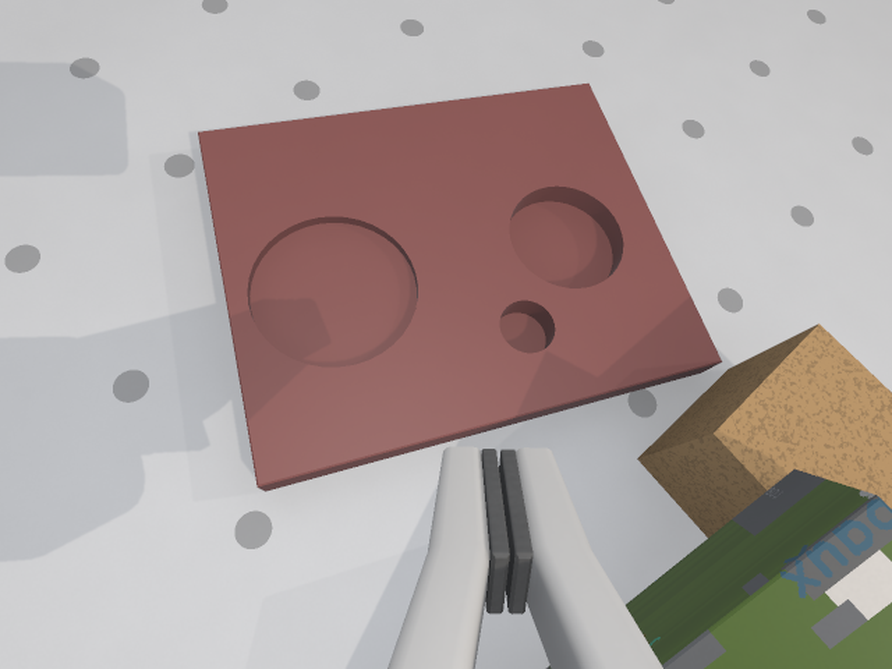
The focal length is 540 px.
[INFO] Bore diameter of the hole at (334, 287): 5.4 cm
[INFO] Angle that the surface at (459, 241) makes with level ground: 0°
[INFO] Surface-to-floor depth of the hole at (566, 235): 0.9 cm
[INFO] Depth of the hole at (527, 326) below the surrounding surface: 1.0 cm
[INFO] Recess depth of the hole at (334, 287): 0.4 cm
